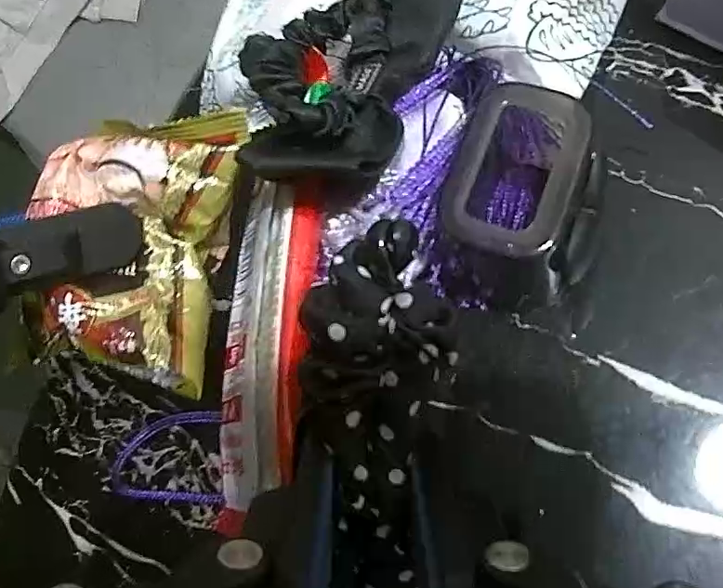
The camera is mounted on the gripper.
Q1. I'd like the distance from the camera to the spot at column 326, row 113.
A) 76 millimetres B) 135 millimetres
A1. B

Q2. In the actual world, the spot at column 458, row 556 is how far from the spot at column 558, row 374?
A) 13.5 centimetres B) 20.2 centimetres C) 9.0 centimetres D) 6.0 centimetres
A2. C

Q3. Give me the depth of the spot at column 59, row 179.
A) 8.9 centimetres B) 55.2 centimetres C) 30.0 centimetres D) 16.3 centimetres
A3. D

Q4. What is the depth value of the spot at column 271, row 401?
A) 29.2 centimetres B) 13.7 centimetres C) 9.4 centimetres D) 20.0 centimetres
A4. B

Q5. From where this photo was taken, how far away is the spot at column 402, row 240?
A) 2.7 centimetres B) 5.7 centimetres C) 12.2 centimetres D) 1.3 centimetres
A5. C

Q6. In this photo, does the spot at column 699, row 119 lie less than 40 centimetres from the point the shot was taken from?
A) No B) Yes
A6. B

